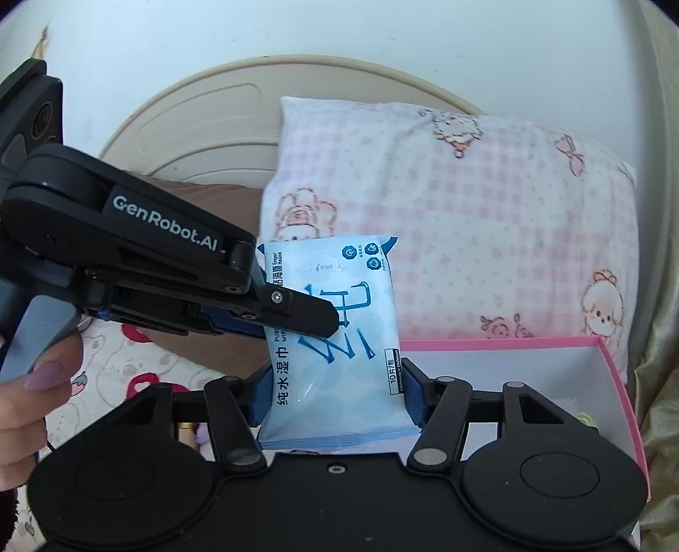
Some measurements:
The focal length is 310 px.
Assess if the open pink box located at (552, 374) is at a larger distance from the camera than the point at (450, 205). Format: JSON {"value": false}
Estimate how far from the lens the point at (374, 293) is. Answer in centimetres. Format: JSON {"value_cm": 14.4}
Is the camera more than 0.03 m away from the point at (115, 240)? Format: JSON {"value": true}
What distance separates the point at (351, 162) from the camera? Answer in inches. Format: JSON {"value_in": 16.6}
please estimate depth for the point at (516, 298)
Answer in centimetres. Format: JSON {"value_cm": 38.1}
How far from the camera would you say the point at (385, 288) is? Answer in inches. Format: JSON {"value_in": 5.7}
